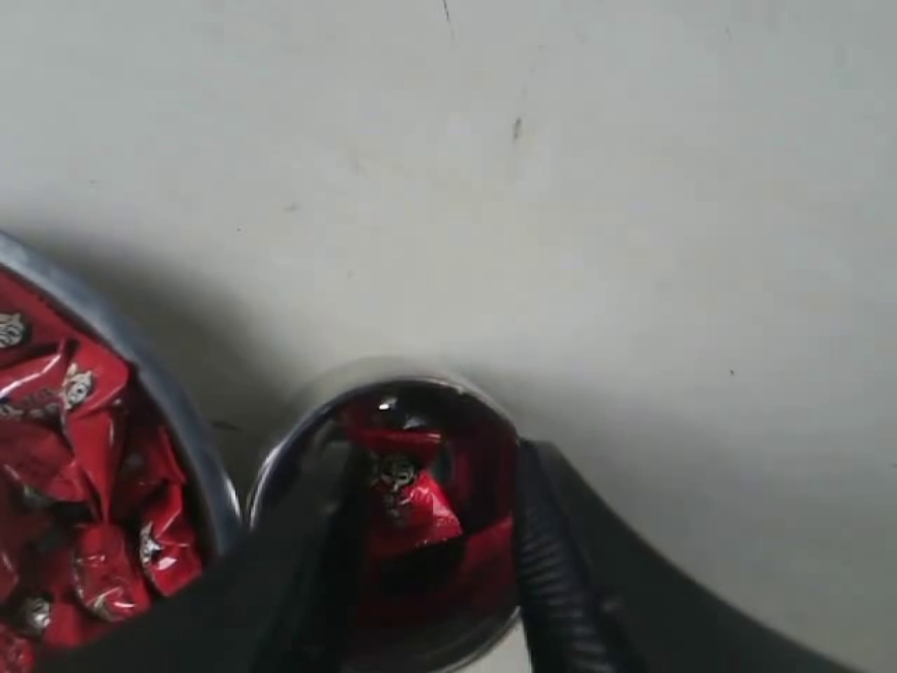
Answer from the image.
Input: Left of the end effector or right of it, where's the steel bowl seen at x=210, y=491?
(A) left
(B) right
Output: (A) left
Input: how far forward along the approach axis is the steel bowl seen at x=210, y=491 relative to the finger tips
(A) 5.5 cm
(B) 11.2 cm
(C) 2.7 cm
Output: (A) 5.5 cm
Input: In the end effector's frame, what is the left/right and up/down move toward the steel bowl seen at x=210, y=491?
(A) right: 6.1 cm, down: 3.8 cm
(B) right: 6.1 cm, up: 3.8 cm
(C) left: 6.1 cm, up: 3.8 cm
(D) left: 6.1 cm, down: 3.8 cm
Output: (D) left: 6.1 cm, down: 3.8 cm
